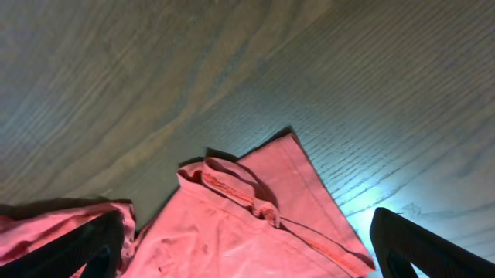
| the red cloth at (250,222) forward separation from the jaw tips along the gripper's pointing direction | 12.1 cm |
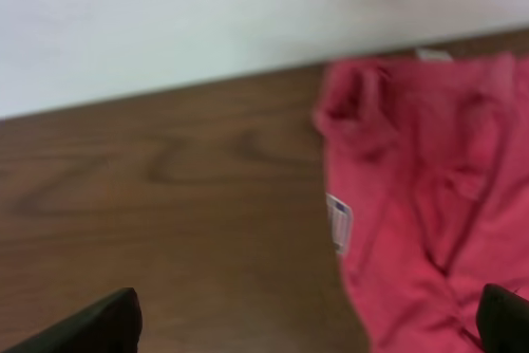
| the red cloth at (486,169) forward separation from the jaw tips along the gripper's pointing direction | 20.7 cm |
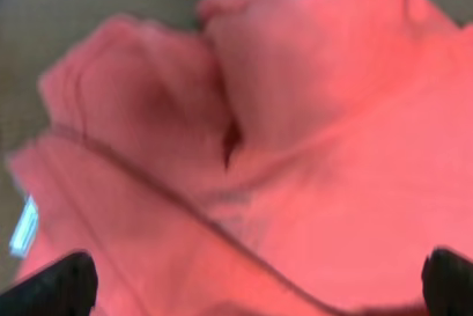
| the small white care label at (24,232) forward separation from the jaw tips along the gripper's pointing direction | 10.2 cm |
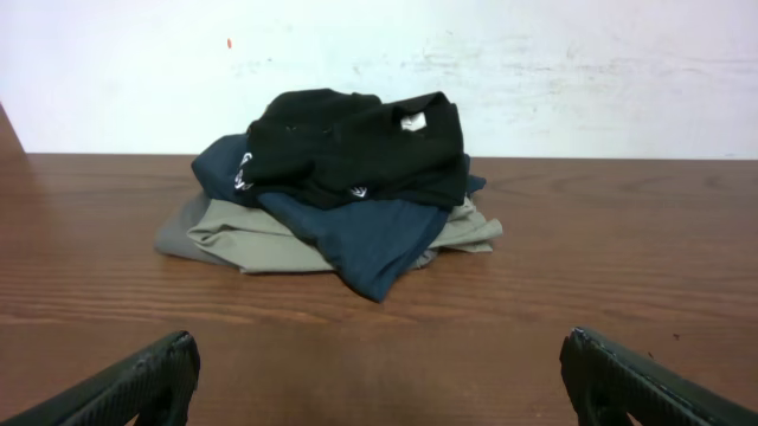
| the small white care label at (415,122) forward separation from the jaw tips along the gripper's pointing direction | 35.5 cm |
